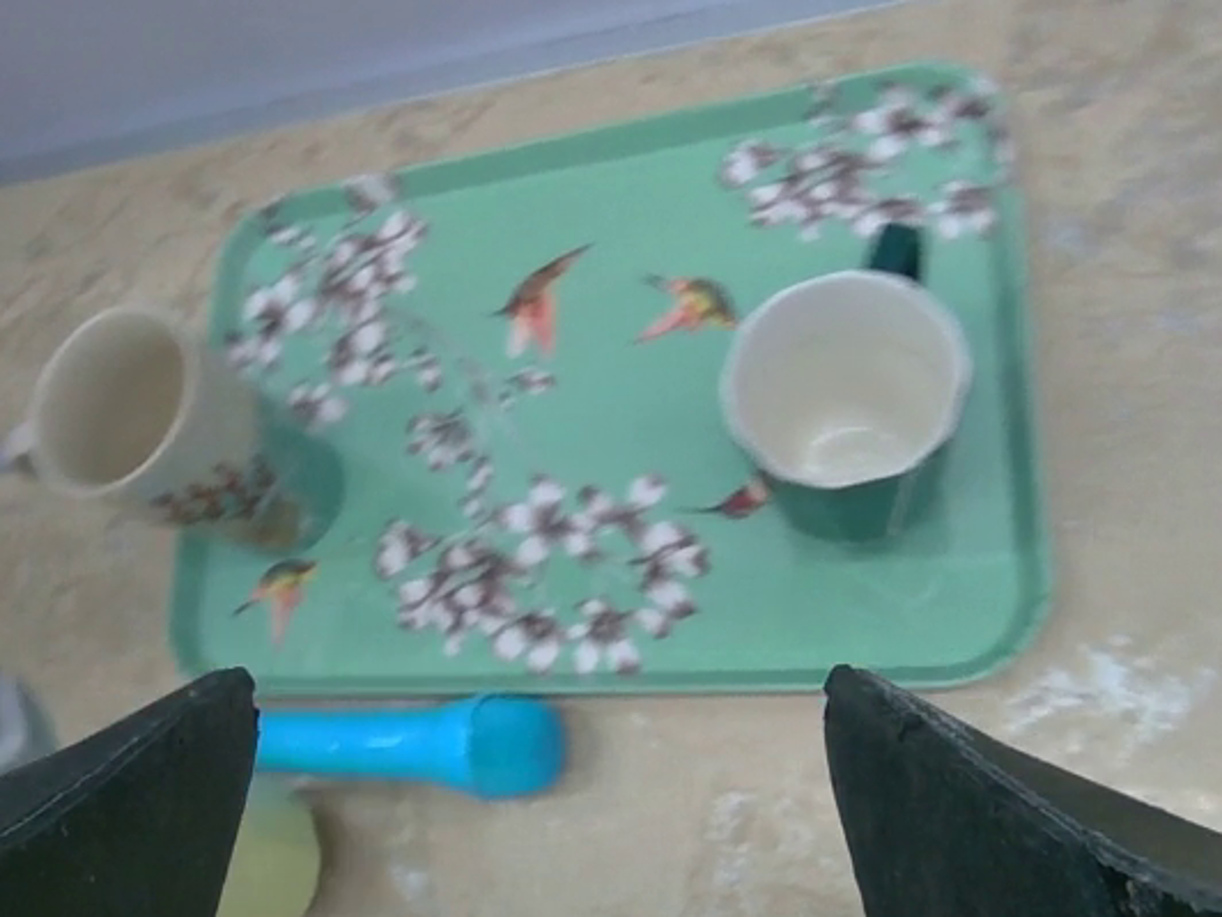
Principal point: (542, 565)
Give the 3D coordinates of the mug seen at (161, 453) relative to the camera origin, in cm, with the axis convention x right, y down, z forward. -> (-16.3, -4.8, 42.5)
